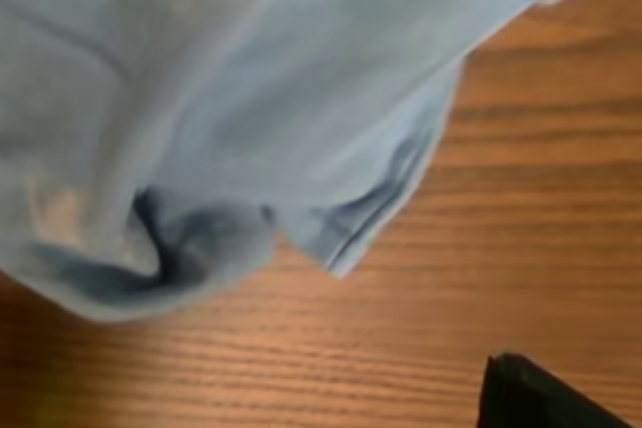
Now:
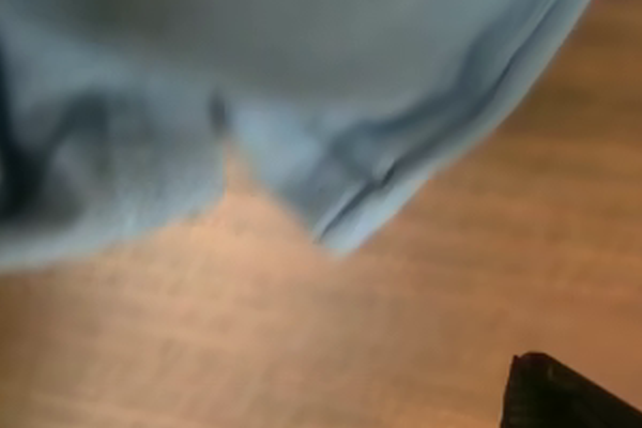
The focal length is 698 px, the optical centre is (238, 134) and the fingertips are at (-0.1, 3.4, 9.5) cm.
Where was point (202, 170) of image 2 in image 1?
[263, 244]
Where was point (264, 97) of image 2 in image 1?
[290, 200]
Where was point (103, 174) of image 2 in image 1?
[214, 253]
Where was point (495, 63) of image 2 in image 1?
[403, 167]
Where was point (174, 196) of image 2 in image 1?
[251, 260]
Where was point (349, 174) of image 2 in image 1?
[339, 234]
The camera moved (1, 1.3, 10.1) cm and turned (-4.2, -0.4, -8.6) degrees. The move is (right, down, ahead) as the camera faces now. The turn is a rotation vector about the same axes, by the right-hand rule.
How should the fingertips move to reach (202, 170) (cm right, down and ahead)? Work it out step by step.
In image 1: (263, 244)
Lens distortion: too large to triangulate
Depth by eye ≈ 10.8 cm
Right of the camera = (x − centre x) × depth ÷ focal length = (202 − 238) × 10.8 ÷ 698 = -0.6 cm
Down from the camera = (y − centre y) × depth ÷ focal length = (170 − 134) × 10.8 ÷ 698 = 0.6 cm
From the fingertips = (right, down, depth) − fingertips = (-0.6, 0.6, 10.8) − (-0.1, 3.4, 9.5) = (-0.5, -2.8, 1.3) cm
Is that point where the fingertips would close? no
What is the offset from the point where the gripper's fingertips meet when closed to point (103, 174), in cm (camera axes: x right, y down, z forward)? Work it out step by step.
In image 1: (214, 253)
Lens distortion: small
With the camera's turn undone = (214, 253) rotated by (4.2, 0.4, 8.6) degrees = (206, 197)
Parallax in x = 206 − 103 = 103 px
Pixels from centre = 206 − 238 = -32 px
Depth = (focal length × move right − pixels from centre × move ahead) ÷ parallax = (698 × 1 − (-32) × 10.1) ÷ 103 = (698 − (-323.2)) ÷ 103 = 1021.2 ÷ 103 = 9.9 cm
Right of the camera = (x − centre x) × depth ÷ focal length = (103 − 238) × 9.9 ÷ 698 = -1.9 cm
Down from the camera = (y − centre y) × depth ÷ focal length = (174 − 134) × 9.9 ÷ 698 = 0.6 cm
From the fingertips = (right, down, depth) − fingertips = (-1.9, 0.6, 9.9) − (-0.1, 3.4, 9.5) = (-1.8, -2.8, 0.4) cm
Is that point where the fingertips would close? no
